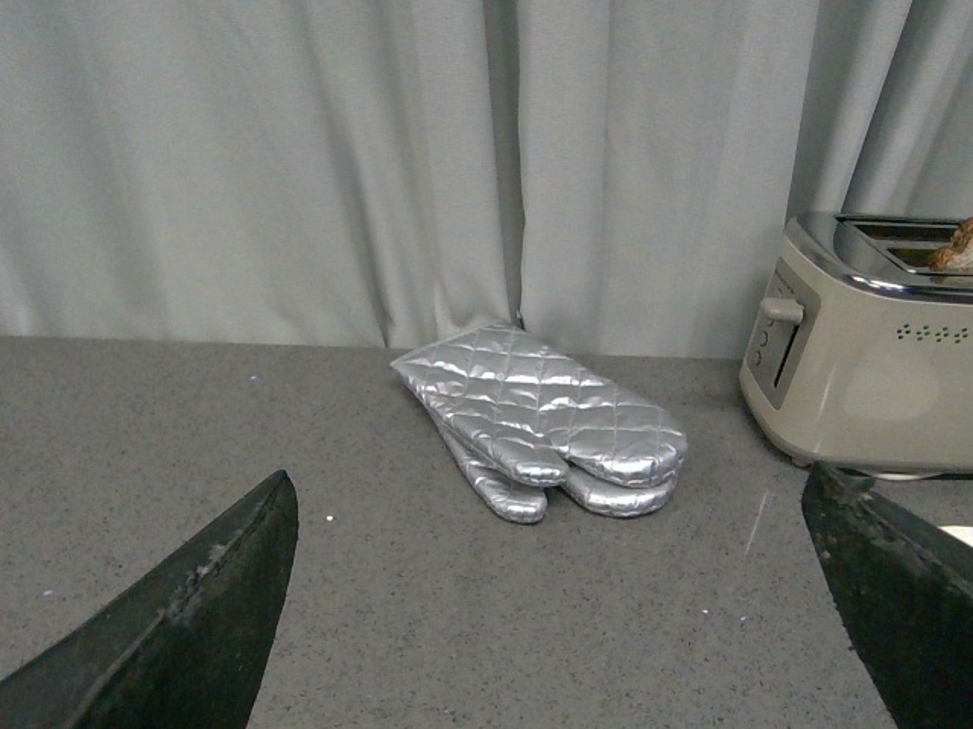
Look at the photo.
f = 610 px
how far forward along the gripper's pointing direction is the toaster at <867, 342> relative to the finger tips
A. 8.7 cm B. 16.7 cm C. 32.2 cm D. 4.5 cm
C
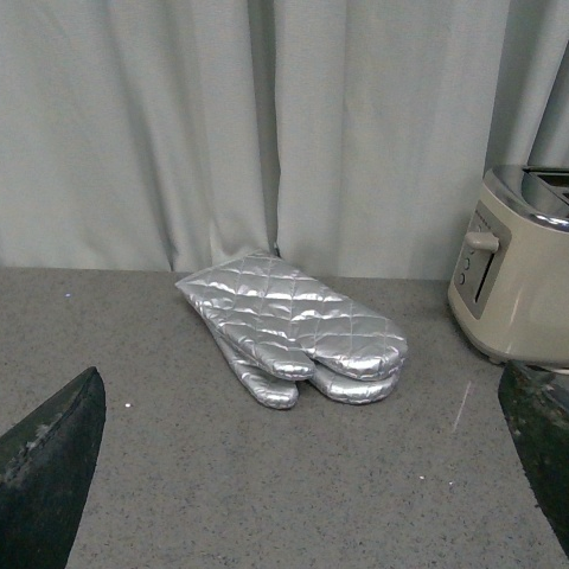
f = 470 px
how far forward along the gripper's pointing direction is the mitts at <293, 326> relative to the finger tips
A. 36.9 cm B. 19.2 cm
A
